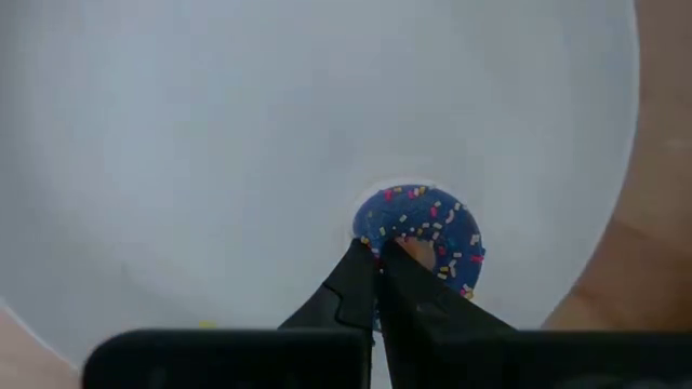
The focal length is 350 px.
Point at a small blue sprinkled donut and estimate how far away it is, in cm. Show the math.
Location: (425, 229)
Opposite edges: (364, 203), (484, 257)
Size in the image = sqrt((484 - 364)^2 + (257 - 203)^2) = 132 px
Actual size: about 4.1 cm
Depth = focal length * actual size / size in the image = 350 * 4.1 / 132 = 10.9 cm
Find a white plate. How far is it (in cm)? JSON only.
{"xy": [216, 162], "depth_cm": 11.0}
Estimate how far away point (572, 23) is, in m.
0.103
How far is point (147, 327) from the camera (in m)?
0.115
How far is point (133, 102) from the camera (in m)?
0.108
